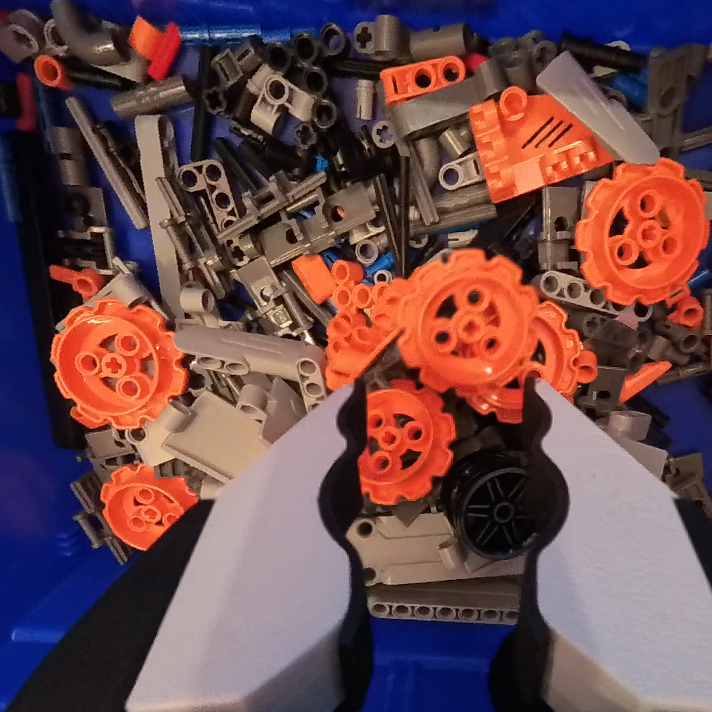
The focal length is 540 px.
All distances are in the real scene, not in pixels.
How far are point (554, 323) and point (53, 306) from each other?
0.539ft

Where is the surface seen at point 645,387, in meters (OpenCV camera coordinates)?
(0.101, 0.011, 0.171)

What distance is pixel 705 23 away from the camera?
0.138 metres

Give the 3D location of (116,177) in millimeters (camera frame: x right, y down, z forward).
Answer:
(-71, -52, 196)

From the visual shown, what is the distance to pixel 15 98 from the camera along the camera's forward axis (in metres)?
0.195

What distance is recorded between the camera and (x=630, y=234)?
151 millimetres

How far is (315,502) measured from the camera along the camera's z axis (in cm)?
9.1

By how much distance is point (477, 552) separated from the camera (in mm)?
151

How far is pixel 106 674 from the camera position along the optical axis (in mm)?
66

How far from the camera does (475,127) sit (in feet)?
0.520

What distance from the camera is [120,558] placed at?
22.1 cm

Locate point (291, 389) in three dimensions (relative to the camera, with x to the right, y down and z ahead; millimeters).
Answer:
(-19, 13, 180)

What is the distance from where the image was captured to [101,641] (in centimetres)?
7.0
